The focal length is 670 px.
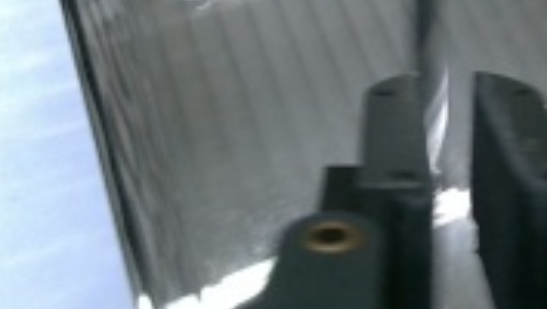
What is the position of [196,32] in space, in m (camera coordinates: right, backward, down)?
(-0.025, -0.232, -0.042)

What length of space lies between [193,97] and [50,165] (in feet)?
0.154

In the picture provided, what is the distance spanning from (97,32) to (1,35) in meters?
0.089

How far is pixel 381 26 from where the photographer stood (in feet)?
0.743

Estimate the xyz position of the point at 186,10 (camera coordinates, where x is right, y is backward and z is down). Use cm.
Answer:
(-2.9, -23.6, -5.0)

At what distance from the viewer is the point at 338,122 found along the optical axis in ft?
0.708

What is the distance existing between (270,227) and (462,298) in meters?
0.060

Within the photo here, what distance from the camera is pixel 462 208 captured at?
202 millimetres

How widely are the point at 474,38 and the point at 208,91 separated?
0.091 metres

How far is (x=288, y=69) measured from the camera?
22.4cm

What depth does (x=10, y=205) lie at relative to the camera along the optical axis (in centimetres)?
21.9

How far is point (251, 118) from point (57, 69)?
2.65 inches

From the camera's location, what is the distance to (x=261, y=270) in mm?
202

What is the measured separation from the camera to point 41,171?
0.221m

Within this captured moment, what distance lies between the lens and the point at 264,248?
0.670 ft

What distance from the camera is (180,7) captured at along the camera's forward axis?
0.775 ft

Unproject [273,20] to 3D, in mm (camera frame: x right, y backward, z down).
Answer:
(0, -231, -46)

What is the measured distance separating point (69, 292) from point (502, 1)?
0.545 feet
